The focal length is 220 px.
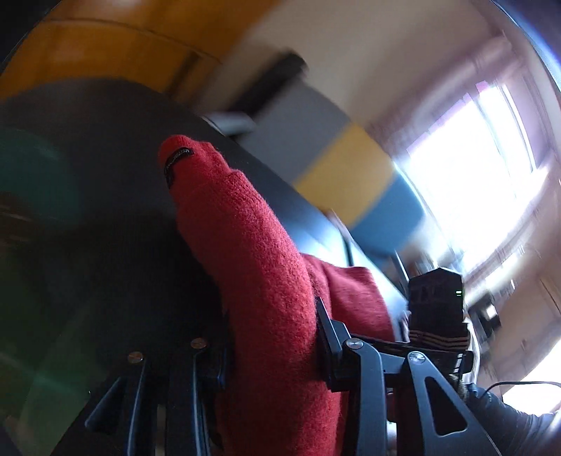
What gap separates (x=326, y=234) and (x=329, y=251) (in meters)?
0.073

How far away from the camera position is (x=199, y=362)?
7.2cm

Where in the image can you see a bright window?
(473, 169)

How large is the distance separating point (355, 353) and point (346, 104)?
136.9 centimetres

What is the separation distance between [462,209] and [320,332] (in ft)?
6.153

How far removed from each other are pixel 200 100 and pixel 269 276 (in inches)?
57.11

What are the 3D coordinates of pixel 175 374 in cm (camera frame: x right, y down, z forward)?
(-3.5, 4.6, 6.0)

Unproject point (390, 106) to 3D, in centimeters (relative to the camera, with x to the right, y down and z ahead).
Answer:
(70.8, -84.0, 102.1)

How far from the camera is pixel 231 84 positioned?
3.456 feet

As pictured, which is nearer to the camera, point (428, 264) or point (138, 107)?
point (138, 107)

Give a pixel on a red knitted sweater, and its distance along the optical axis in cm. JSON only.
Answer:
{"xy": [256, 252], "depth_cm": 10.1}

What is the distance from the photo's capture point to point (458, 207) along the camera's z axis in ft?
4.093

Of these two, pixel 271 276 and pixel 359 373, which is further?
pixel 271 276

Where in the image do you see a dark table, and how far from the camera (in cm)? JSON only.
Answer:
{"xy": [106, 146], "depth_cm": 23.5}

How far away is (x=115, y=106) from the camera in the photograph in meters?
0.306

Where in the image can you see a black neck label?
(170,164)

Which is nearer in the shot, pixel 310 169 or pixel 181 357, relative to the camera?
pixel 181 357

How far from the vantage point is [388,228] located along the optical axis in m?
1.140

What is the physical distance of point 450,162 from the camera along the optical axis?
109.3cm

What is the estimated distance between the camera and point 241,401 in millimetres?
75

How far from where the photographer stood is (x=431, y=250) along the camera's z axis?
142.2 centimetres
